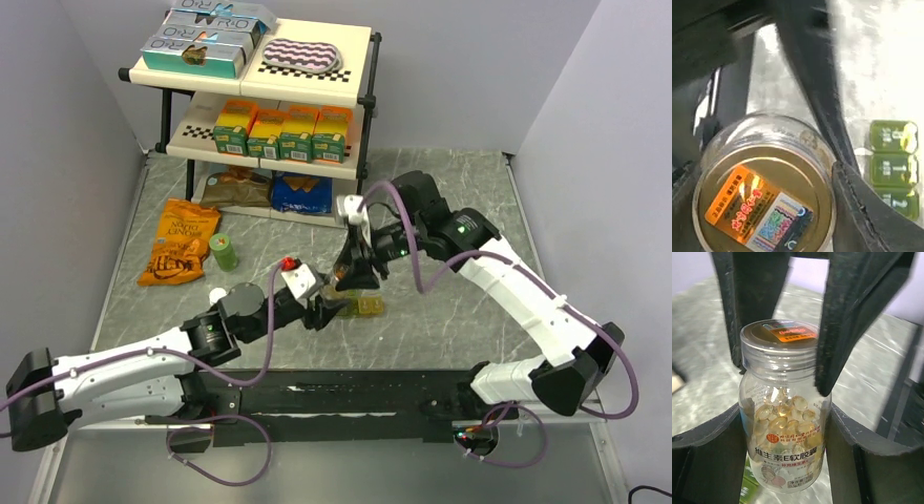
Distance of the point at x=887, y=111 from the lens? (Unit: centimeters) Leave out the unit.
44
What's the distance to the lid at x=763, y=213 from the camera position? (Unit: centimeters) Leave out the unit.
13
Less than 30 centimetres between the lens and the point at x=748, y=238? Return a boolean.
True
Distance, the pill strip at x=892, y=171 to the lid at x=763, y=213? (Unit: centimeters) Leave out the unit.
29
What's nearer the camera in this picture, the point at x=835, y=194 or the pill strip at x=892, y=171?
point at x=835, y=194
